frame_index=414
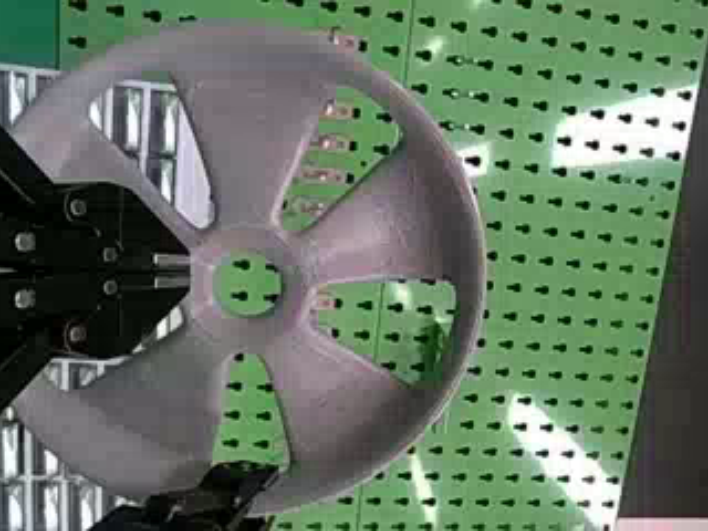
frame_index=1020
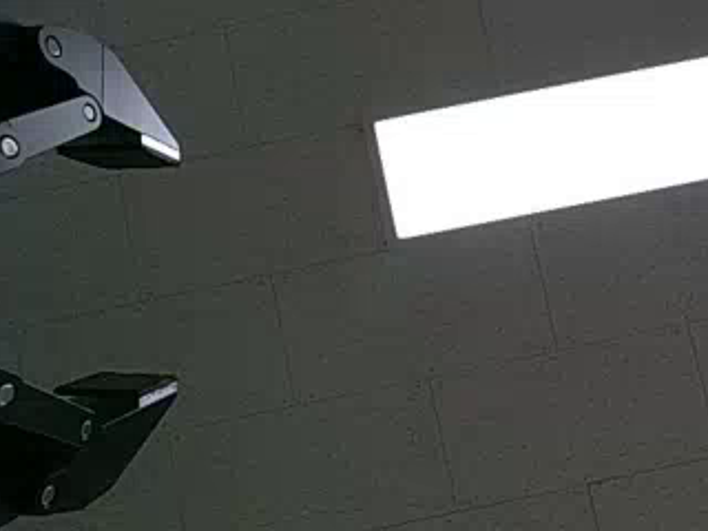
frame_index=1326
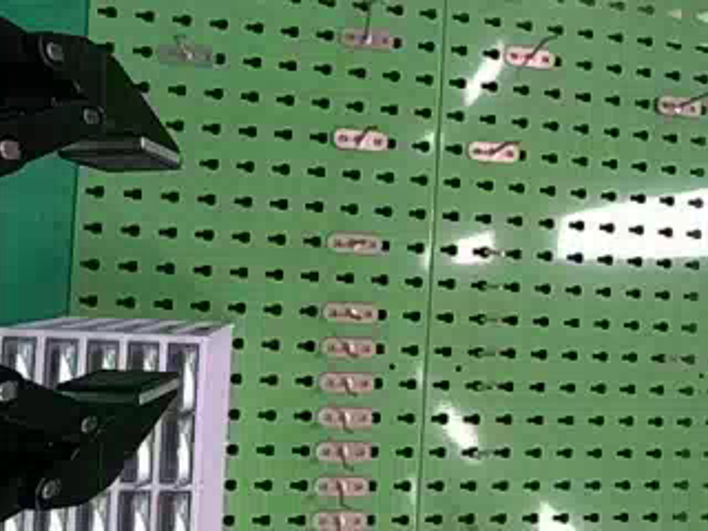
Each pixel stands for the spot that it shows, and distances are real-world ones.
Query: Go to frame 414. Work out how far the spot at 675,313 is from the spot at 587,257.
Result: roughly 27.0 cm
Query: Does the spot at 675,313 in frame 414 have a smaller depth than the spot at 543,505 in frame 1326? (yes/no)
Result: no
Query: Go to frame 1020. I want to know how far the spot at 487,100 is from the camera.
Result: roughly 108.5 cm
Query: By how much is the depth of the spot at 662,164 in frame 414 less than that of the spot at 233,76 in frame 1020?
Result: 34.8 cm
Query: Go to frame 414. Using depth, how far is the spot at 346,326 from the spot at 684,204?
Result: roughly 66.7 cm
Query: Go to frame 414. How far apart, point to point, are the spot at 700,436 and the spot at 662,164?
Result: roughly 57.9 cm
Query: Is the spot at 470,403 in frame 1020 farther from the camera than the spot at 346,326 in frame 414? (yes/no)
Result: yes
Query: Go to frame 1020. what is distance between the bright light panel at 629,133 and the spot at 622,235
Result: roughly 23.8 cm
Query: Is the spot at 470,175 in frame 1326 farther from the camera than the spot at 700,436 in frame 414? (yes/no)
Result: no
